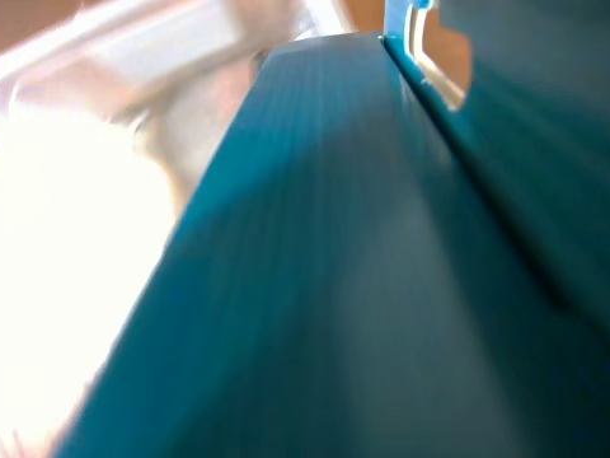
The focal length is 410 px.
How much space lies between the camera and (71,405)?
329 mm

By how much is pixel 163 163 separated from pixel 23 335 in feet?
0.562

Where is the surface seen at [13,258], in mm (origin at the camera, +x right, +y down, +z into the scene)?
(-219, 22, 319)

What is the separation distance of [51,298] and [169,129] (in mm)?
157

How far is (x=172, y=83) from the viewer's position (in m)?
0.303

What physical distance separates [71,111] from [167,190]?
3.48 inches

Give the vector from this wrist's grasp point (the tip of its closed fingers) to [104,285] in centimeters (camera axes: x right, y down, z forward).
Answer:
(-15.6, 0.8, 22.5)

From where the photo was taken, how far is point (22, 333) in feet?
1.065

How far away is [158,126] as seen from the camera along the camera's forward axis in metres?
0.307

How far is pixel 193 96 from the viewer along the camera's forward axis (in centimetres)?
30.4

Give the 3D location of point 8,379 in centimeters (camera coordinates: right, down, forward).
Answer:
(-22.9, 11.6, 32.8)

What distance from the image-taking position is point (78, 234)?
1.038 feet

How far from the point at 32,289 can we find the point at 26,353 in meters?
0.050

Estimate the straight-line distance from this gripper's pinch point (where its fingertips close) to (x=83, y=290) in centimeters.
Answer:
28.4

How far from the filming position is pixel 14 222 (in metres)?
0.317

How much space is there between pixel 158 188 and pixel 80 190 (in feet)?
0.189

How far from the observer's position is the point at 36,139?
309mm

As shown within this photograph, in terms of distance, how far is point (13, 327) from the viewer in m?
0.324

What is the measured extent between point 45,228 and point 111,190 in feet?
0.191

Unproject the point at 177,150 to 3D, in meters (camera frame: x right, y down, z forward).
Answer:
(-0.094, -0.058, 0.308)
